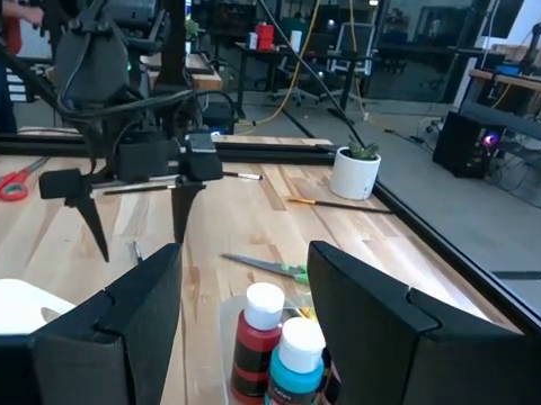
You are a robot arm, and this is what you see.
<question>What's the along-axis gap between the gripper tips and the red bottle located at (260, 316)? Roughly is fine.</question>
<answer>About 4 in.</answer>
<question>left shift needed to align gripper with the red bottle located at (260, 316)? Return a boolean.</question>
<answer>False</answer>
